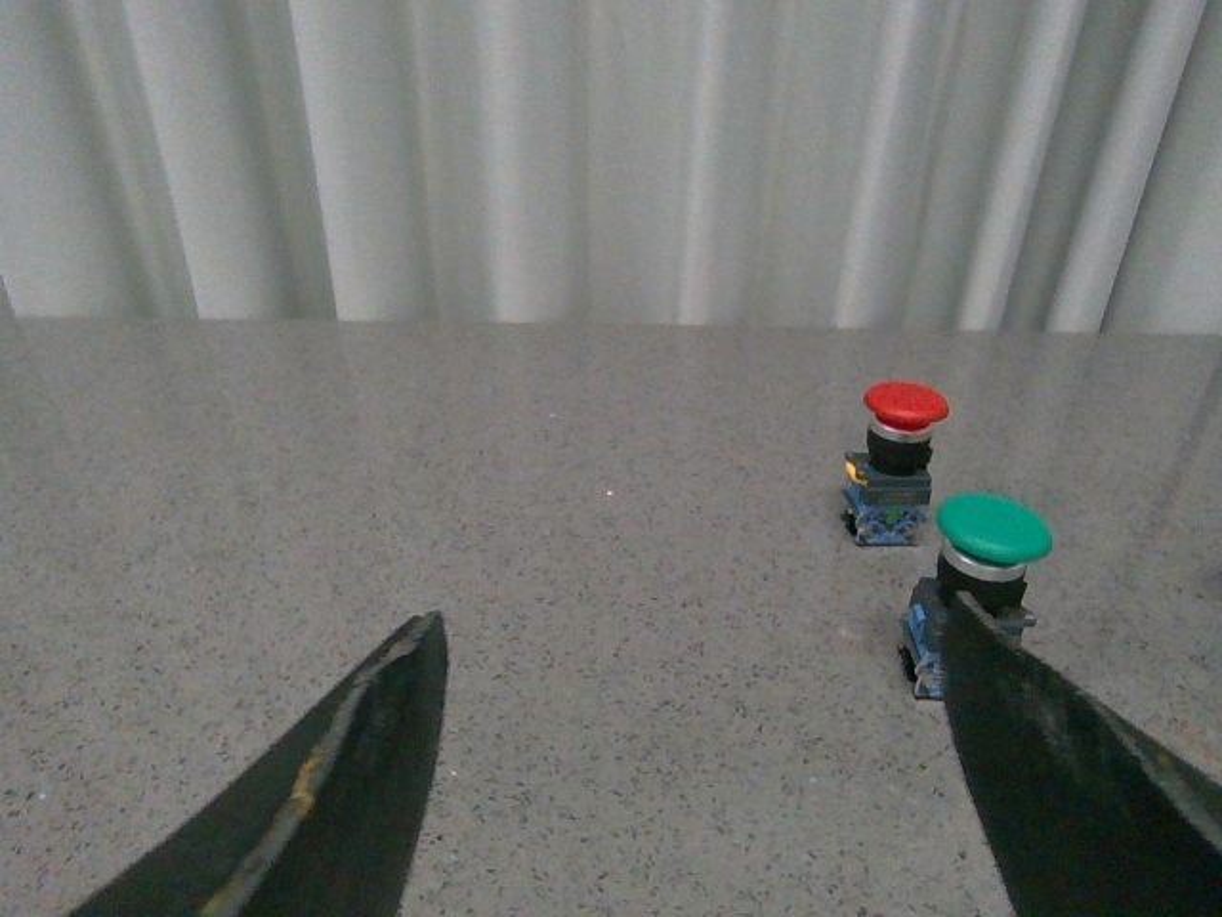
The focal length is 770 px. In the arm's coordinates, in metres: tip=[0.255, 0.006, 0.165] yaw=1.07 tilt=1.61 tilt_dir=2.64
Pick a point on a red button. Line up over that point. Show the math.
Red button: pixel (892, 463)
Where the gripper would land: below the image
Gap right in the image: about 0.126 m
Gap up in the image: about 0.236 m
Image right, in the arm's axes = (cos(yaw), sin(yaw)) = (cos(1.07), sin(1.07)) = (0.480, 0.877)
Image up, in the arm's axes = (-sin(yaw), cos(yaw)) = (-0.877, 0.480)
Move = gap right * image right + gap up * image up = 0.126 * (0.480, 0.877) + 0.236 * (-0.877, 0.480) = (-0.146, 0.224) m
Target = tip + move = (0.255, 0.006) + (-0.146, 0.224) = (0.109, 0.230) m
Length of the move = sqrt((-0.146)^2 + 0.224^2) = 0.267 m
Lined up before moving (within 0.02 m)? 0.267 >= 0.02, so no
